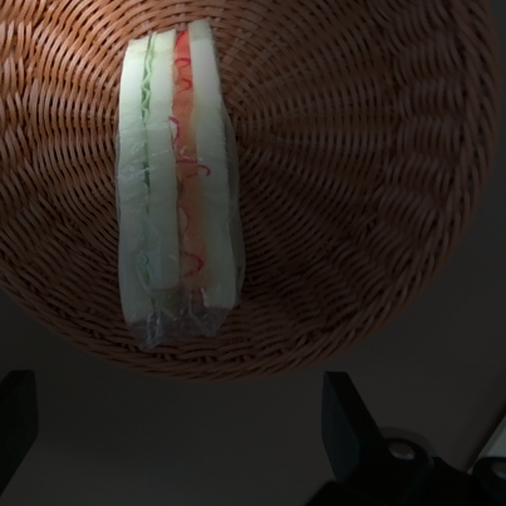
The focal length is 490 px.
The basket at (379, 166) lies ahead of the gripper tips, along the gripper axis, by 13.1 centimetres.
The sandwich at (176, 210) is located 7.3 centimetres from the end effector's fingertips.
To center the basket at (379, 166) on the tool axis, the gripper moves 10.6 centimetres right and 6.4 centimetres up.
